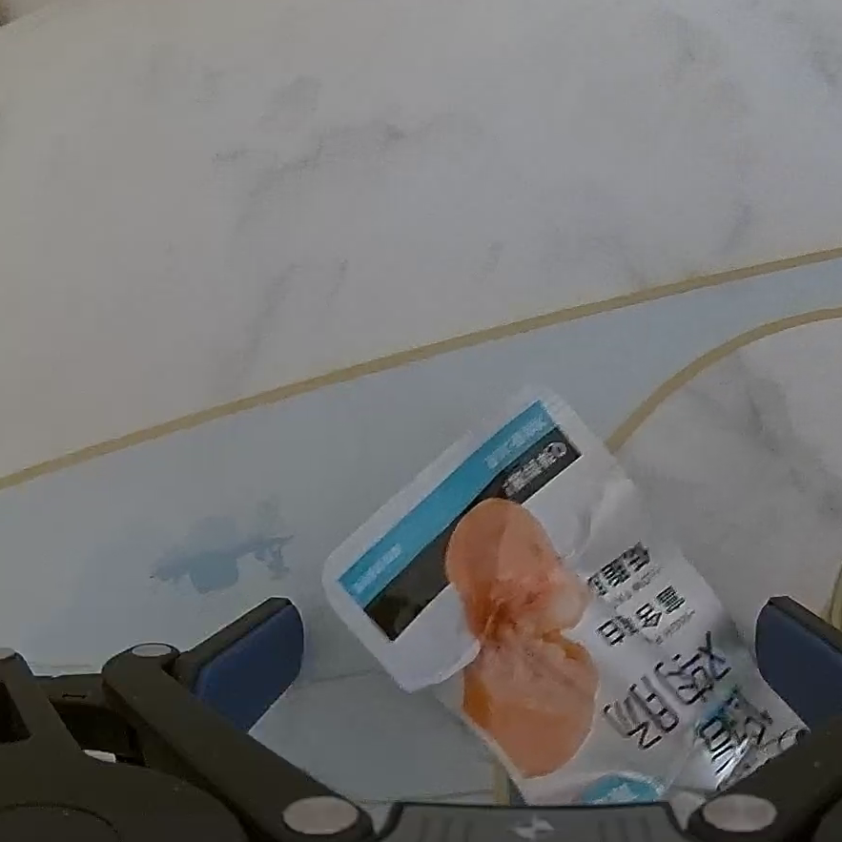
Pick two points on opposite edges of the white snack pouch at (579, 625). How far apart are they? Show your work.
Physical size ≈ 6.2 cm
Opposite edges: (460, 715), (679, 551)
Apparent size = √((679 - 460)² + (715 - 551)²) = 274 px
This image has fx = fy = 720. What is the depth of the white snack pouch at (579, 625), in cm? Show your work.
Distance = focal length × physical size / apparent size = 720 × 6.2 / 274 = 16.3 cm
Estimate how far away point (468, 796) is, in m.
0.14
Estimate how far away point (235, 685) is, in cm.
10.5
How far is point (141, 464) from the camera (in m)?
0.17
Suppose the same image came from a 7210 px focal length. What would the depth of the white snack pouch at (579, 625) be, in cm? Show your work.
Distance = focal length × physical size / apparent size = 7210 × 6.2 / 274 = 163.1 cm
